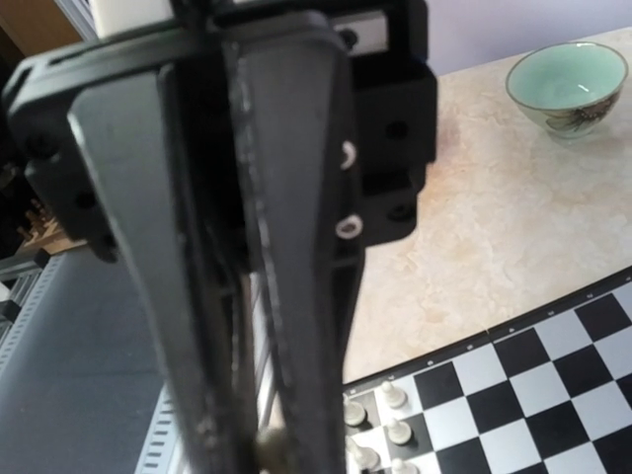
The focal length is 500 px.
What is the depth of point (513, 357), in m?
0.336
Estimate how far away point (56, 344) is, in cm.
63.0
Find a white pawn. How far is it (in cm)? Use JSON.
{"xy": [396, 397], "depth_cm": 35.2}
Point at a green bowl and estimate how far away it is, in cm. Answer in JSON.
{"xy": [565, 86], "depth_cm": 48.0}
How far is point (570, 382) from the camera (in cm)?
30.5
